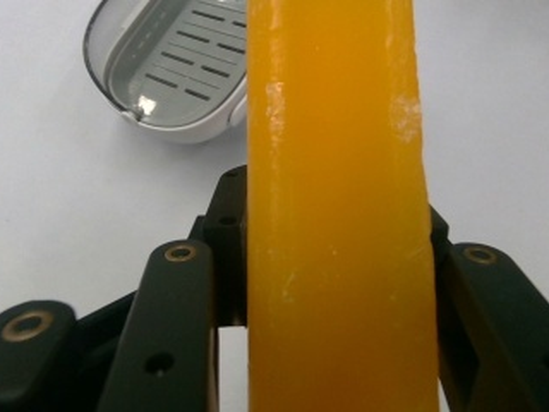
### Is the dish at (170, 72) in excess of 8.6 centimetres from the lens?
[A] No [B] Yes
B

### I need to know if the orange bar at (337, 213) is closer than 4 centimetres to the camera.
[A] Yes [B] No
B

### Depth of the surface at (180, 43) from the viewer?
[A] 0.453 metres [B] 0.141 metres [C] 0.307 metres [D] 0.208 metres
D

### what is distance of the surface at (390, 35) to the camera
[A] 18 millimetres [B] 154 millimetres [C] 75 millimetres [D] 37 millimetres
C

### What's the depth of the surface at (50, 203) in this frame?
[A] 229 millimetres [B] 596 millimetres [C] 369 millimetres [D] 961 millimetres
A

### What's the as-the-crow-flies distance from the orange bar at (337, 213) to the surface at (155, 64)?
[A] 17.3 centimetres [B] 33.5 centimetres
A

